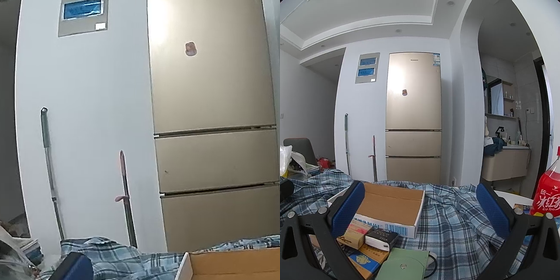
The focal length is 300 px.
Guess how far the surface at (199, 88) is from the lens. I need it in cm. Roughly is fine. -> 121 cm
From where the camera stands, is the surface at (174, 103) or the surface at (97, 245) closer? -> the surface at (97, 245)
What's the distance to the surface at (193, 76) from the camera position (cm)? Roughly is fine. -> 121 cm
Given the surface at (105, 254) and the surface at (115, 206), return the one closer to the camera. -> the surface at (105, 254)
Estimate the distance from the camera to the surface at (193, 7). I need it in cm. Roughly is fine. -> 121 cm
